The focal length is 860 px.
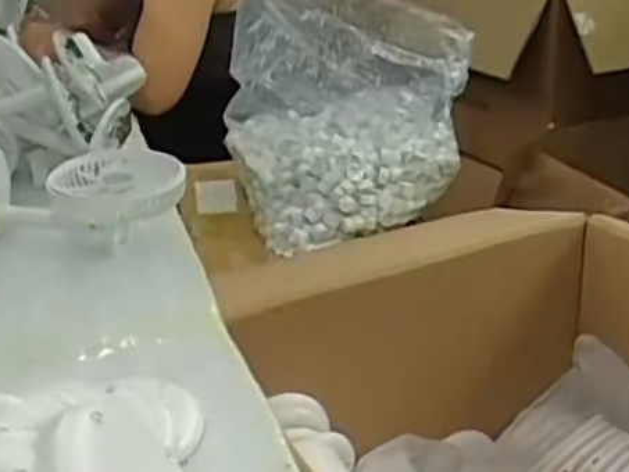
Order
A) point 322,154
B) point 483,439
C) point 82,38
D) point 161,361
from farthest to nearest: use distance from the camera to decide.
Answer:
point 82,38 → point 322,154 → point 483,439 → point 161,361

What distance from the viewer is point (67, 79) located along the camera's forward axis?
1.097 meters

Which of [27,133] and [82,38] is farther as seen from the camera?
[82,38]

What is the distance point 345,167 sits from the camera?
1.062 metres

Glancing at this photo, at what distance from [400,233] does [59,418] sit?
63.0cm

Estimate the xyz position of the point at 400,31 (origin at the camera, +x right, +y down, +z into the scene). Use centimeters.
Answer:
(12.3, -29.2, 122.8)

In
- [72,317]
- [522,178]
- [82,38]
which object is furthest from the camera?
[522,178]

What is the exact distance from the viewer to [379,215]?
1.057 meters

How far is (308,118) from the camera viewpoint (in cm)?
122.9

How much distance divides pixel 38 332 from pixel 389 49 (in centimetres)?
69.8

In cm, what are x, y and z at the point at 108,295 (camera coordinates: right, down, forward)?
(-19.2, 5.5, 81.3)

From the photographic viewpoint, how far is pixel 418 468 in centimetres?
92.1

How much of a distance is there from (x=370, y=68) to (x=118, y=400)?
71.9 centimetres

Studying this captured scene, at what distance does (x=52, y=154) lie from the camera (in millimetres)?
1049

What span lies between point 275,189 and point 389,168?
155 mm

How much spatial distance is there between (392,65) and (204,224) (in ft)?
1.092

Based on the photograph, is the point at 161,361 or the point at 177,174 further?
the point at 177,174

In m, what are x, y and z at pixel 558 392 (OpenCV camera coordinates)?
(0.283, 0.181, 0.994)

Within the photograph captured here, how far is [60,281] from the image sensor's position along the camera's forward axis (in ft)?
2.739

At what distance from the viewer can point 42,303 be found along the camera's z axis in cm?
79.7

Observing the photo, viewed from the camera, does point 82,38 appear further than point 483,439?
Yes

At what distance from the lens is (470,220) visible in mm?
1058

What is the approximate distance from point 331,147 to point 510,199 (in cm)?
63.8
